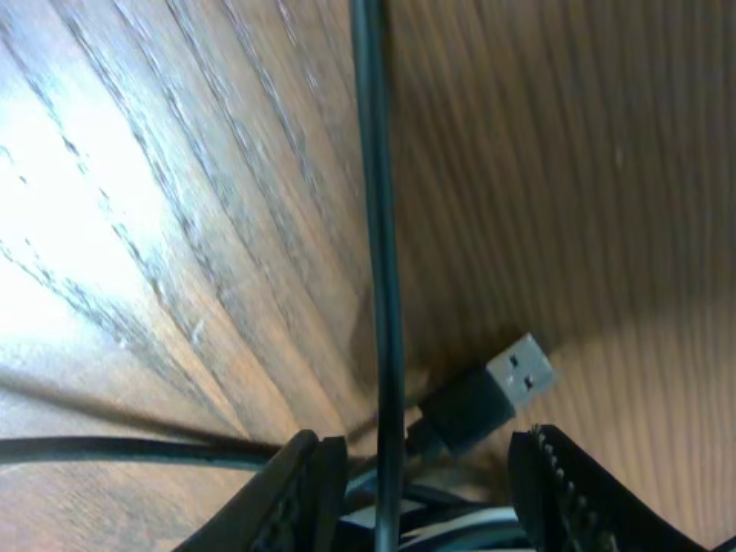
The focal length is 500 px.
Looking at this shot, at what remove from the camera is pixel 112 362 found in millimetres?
104

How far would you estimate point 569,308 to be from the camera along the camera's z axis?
11.0 centimetres

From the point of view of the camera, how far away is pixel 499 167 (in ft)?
0.300

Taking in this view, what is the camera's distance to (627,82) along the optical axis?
86 mm

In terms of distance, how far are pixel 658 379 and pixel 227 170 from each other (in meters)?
0.116

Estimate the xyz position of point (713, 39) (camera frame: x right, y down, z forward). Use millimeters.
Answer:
(62, -43, 84)

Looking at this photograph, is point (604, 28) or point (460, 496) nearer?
point (604, 28)

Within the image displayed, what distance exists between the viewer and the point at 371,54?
0.079m

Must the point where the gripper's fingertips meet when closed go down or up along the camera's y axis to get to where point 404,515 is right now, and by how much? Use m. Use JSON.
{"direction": "down", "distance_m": 0.030}

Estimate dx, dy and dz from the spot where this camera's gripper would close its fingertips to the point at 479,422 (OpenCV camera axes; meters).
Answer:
(0.019, 0.000, 0.018)

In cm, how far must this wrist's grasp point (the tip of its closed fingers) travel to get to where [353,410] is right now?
2.5

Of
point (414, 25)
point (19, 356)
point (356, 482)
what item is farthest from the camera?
point (356, 482)

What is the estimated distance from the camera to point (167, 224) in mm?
91

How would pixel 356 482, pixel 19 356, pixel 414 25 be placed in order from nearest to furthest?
1. pixel 414 25
2. pixel 19 356
3. pixel 356 482

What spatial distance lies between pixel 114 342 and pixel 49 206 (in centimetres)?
2.9

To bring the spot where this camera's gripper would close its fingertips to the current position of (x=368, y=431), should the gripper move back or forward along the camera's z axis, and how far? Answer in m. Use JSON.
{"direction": "forward", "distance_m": 0.026}

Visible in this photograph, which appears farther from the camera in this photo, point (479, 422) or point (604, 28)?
point (479, 422)

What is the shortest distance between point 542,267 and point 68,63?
9.0cm

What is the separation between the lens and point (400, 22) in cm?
7.8

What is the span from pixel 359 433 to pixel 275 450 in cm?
2.0

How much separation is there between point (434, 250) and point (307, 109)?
36 millimetres

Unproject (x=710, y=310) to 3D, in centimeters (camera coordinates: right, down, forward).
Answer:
(8.4, 0.8, 11.5)

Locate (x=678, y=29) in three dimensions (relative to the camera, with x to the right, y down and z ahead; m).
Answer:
(0.054, -0.043, 0.082)

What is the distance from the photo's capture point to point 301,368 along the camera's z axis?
0.360ft

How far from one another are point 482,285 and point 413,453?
0.046 meters

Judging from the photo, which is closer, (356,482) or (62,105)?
(62,105)

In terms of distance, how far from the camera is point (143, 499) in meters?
0.124
